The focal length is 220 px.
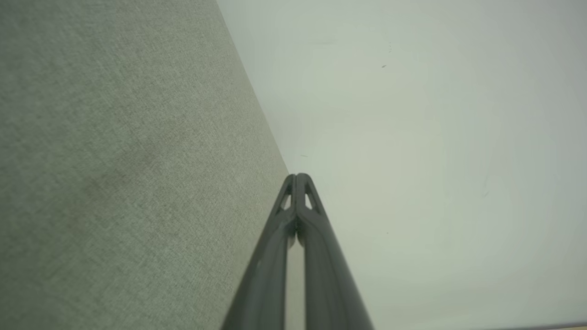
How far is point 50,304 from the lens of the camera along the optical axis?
97 millimetres

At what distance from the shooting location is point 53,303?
0.10m

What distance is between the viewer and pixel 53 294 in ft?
0.32
